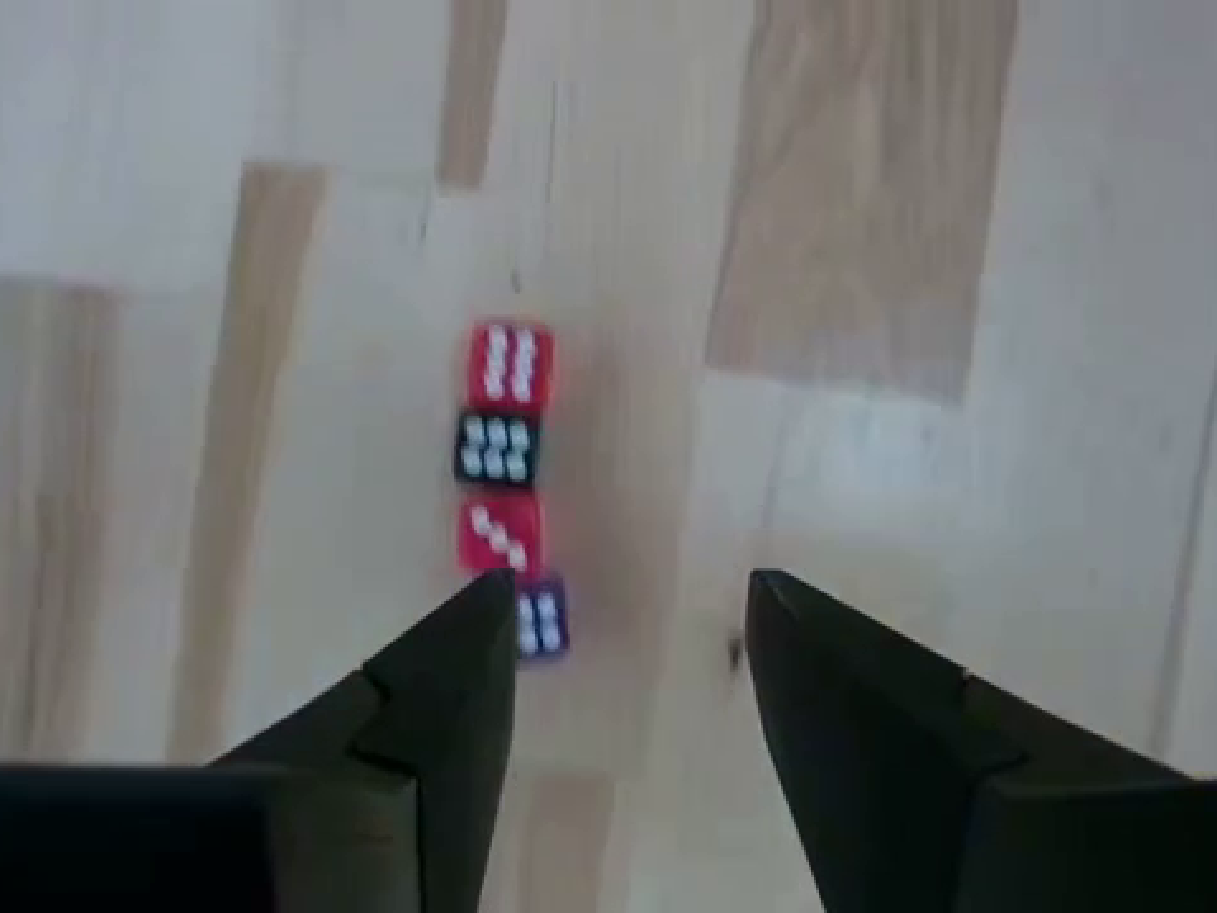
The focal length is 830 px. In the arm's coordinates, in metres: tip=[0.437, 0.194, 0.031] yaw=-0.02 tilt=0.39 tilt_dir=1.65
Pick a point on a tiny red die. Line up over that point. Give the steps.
Tiny red die: at (500, 518)
Going straight down, the gripper lands at: (631, 573)
Gap right in the picture ≈ -0.022 m
Gap up in the picture ≈ 0.011 m
Picture right, in the arm's axes = (cos(yaw), sin(yaw)) = (cos(-0.02), sin(-0.02)) = (1.000, -0.020)
Picture up, in the arm's axes = (-sin(yaw), cos(yaw)) = (0.020, 1.000)
Move = gap right × picture right + gap up × picture up = -0.022 × (1.000, -0.020) + 0.011 × (0.020, 1.000) = (-0.022, 0.011) m
New position = tip + move = (0.437, 0.194) + (-0.022, 0.011) = (0.415, 0.205) m
Distance to move = √((-0.022)² + 0.011²) = 0.025 m
Lined up before the move (within 0.02 m)? 0.025 ≥ 0.02, so no
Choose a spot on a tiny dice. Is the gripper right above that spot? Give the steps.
Tiny dice: at (513, 343)
Going straight down, the gripper lands at: (631, 573)
Gap right in the picture ≈ -0.020 m
Gap up in the picture ≈ 0.039 m
Picture right, in the arm's axes = (cos(yaw), sin(yaw)) = (cos(-0.02), sin(-0.02)) = (1.000, -0.020)
Picture up, in the arm's axes = (-sin(yaw), cos(yaw)) = (0.020, 1.000)
Move = gap right × picture right + gap up × picture up = -0.020 × (1.000, -0.020) + 0.039 × (0.020, 1.000) = (-0.019, 0.039) m
New position = tip + move = (0.437, 0.194) + (-0.019, 0.039) = (0.418, 0.233) m
Distance to move = √((-0.019)² + 0.039²) = 0.043 m
Lined up (within 0.02 m)? 0.043 ≥ 0.02, so no
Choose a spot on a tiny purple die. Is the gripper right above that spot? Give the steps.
Tiny purple die: at (541, 597)
Going straight down, the gripper lands at: (631, 573)
Gap right in the picture ≈ -0.015 m
Gap up in the picture ≈ -0.002 m
Picture right, in the arm's axes = (cos(yaw), sin(yaw)) = (cos(-0.02), sin(-0.02)) = (1.000, -0.020)
Picture up, in the arm's axes = (-sin(yaw), cos(yaw)) = (0.020, 1.000)
Move = gap right × picture right + gap up × picture up = -0.015 × (1.000, -0.020) + (-0.002) × (0.020, 1.000) = (-0.015, -0.002) m
New position = tip + move = (0.437, 0.194) + (-0.015, -0.002) = (0.422, 0.192) m
Distance to move = √((-0.015)² + (-0.002)²) = 0.015 m
Lined up (within 0.02 m)? 0.015 < 0.02, so yes
